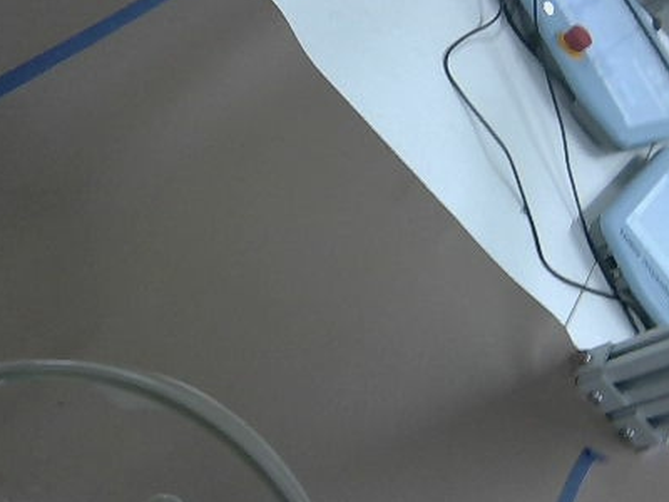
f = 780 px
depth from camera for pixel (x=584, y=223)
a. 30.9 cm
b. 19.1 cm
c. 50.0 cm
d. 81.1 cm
d

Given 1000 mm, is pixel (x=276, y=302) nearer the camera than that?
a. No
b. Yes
b

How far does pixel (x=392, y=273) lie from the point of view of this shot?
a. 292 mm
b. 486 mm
b

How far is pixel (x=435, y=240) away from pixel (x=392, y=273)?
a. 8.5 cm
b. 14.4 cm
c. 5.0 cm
c

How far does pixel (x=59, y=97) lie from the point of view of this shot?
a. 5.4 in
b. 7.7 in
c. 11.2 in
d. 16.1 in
d

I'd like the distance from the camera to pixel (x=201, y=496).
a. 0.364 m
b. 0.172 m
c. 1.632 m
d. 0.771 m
a

